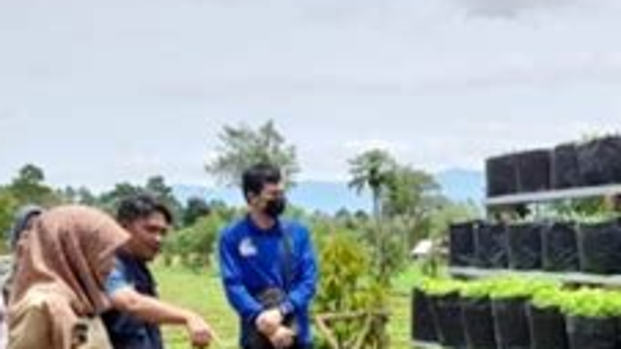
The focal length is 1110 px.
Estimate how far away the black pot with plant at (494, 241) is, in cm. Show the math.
Opposite edges: (491, 221), (492, 268)
True span ≈ 21.8 cm
Span in the image = √((492 - 491)² + (268 - 221)²) = 47 px
Depth = focal length × true span / span in the image = 1110 × 21.8 / 47 = 514.9 cm
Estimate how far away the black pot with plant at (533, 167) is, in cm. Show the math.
Opposite edges: (532, 149), (532, 192)
True span ≈ 18.9 cm
Span in the image = 192 - 149 = 43 px
Depth = focal length × true span / span in the image = 1110 × 18.9 / 43 = 487.9 cm
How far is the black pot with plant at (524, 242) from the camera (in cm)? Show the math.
Opposite edges: (524, 221), (524, 269)
True span ≈ 20.7 cm
Span in the image = 269 - 221 = 48 px
Depth = focal length × true span / span in the image = 1110 × 20.7 / 48 = 478.7 cm
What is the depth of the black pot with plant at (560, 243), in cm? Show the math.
Opposite edges: (560, 221), (560, 271)
True span ≈ 20.2 cm
Span in the image = 271 - 221 = 50 px
Depth = focal length × true span / span in the image = 1110 × 20.2 / 50 = 448.4 cm
